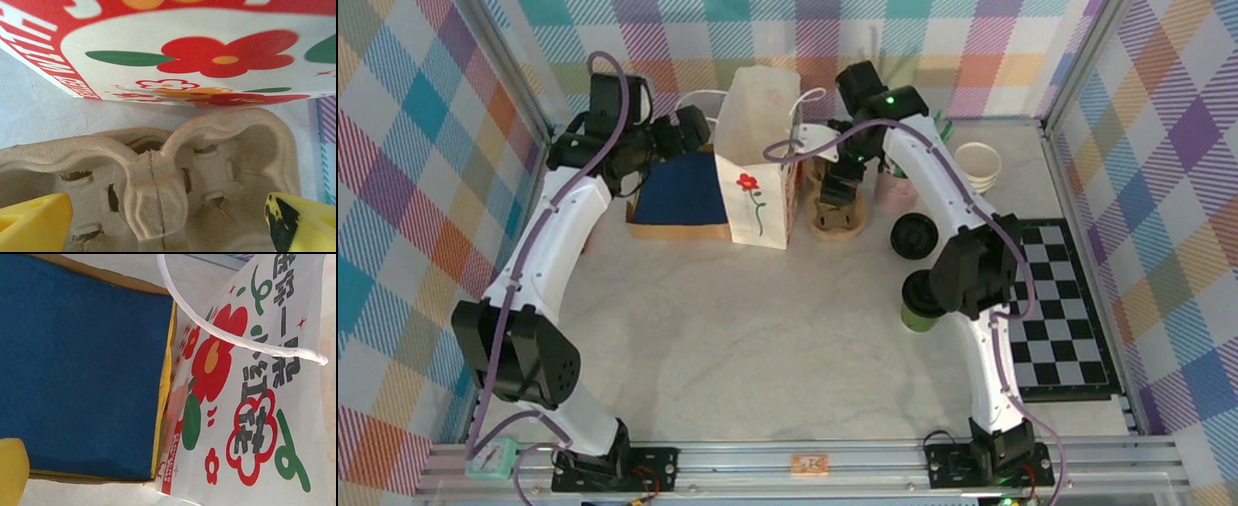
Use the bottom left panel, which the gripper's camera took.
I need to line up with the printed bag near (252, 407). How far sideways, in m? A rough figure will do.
0.04m to the right.
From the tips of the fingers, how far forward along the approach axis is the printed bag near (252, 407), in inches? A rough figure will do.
Something like 3in.
